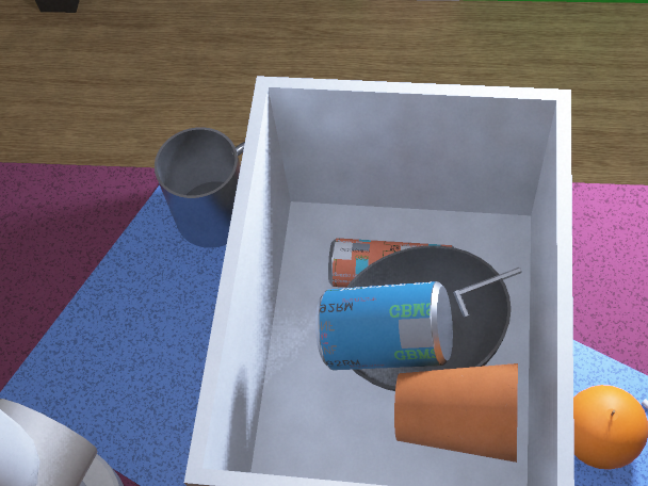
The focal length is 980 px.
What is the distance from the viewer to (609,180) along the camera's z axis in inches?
85.89

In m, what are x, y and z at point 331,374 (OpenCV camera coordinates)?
(0.008, 0.139, 1.033)

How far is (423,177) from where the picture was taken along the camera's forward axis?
1.060m

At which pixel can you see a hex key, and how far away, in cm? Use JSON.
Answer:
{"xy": [481, 286], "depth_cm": 93.4}

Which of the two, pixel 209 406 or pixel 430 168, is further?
pixel 430 168

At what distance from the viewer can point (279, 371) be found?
1.039m

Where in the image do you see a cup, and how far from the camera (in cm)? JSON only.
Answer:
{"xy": [459, 409], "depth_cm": 80.5}

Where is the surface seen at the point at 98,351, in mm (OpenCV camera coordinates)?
(-246, 118, 1069)

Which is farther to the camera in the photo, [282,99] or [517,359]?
[517,359]

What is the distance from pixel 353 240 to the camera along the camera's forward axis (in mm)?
1056

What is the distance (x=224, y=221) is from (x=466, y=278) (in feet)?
0.911

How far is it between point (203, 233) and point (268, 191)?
13.9cm

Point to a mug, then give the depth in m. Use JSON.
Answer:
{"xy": [199, 174], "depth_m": 1.139}

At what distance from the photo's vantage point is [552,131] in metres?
0.937

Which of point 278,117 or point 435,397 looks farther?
point 278,117

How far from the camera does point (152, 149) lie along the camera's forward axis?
7.585 ft

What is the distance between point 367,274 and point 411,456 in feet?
0.619

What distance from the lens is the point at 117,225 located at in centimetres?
114.7

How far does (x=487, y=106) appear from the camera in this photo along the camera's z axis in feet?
3.069

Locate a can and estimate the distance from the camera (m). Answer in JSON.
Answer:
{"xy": [385, 326], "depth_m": 0.845}

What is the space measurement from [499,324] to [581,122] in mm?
1445
